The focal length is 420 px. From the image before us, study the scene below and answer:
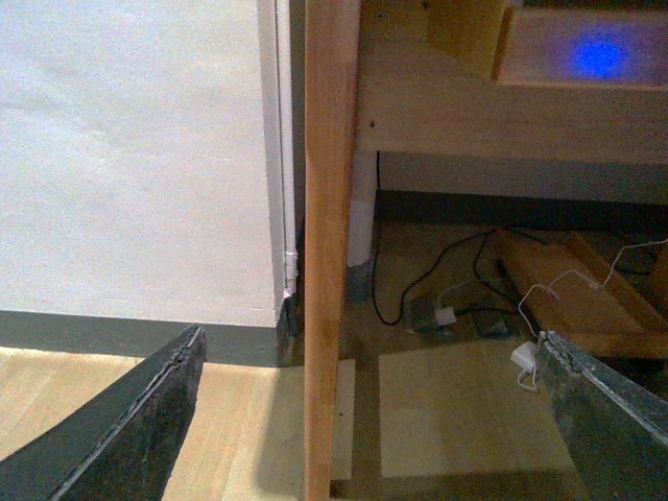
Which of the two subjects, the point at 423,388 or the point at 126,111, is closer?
the point at 126,111

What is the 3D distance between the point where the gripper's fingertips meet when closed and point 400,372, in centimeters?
94.4

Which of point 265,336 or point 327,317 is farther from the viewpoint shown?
point 265,336

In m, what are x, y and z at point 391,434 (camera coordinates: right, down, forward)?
(0.119, 0.365, 0.849)

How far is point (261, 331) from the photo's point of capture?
33.19 inches

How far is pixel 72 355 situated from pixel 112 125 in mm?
575

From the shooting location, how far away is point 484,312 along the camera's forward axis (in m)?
1.207

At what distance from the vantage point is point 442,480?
0.766 metres

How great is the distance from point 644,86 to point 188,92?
55.3 cm

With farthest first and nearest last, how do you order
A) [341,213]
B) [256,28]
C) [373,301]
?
1. [373,301]
2. [256,28]
3. [341,213]

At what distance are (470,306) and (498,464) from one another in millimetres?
486

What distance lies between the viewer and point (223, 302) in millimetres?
806

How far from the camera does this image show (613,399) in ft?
0.254

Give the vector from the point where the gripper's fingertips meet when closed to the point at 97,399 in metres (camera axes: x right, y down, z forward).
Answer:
(-0.050, 0.003, -0.030)

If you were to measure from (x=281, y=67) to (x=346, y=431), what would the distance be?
694 millimetres

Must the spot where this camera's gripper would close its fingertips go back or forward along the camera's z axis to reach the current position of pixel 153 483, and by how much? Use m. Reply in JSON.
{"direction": "back", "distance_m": 0.022}

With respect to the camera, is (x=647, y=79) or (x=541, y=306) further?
(x=541, y=306)

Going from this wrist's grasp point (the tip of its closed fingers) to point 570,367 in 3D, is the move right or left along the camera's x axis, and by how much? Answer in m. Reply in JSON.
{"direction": "right", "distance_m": 0.042}

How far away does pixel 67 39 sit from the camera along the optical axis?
1.890 feet

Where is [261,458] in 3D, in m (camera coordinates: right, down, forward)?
(-0.140, 0.392, 0.803)

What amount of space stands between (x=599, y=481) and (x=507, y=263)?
1.242 m

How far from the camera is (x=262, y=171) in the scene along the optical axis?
0.674 m

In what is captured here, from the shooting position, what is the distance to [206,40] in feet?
1.879

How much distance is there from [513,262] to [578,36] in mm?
1032

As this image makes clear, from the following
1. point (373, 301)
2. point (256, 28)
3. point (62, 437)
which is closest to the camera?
point (62, 437)

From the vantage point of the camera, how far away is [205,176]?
2.223 feet

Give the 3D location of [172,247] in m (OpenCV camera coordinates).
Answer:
(-0.290, -0.016, 0.749)
